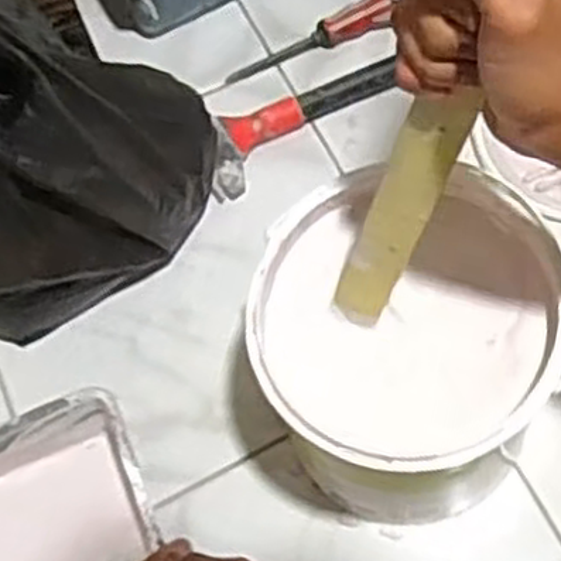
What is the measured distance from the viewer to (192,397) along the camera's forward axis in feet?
2.436

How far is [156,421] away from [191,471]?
0.044 m

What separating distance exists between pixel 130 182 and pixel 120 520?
0.746 ft

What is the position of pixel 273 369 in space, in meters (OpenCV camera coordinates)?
(-0.003, 0.049, 0.565)

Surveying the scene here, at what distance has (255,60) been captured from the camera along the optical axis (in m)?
0.876

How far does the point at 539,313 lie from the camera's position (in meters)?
0.574

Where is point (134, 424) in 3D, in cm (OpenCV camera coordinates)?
(-10.2, 10.1, 73.8)

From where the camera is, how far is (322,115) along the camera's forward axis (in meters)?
0.824

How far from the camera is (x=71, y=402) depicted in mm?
667

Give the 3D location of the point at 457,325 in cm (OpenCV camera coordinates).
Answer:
(10.6, 2.7, 58.5)

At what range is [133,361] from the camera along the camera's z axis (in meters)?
0.758

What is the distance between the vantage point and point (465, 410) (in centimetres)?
55.2

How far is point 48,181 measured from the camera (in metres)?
0.638

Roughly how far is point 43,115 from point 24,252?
120 millimetres

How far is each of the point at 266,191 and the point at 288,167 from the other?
0.089 feet

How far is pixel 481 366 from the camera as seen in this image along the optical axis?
568 mm

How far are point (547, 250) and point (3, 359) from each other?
1.402 feet

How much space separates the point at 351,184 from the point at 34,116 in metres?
0.194
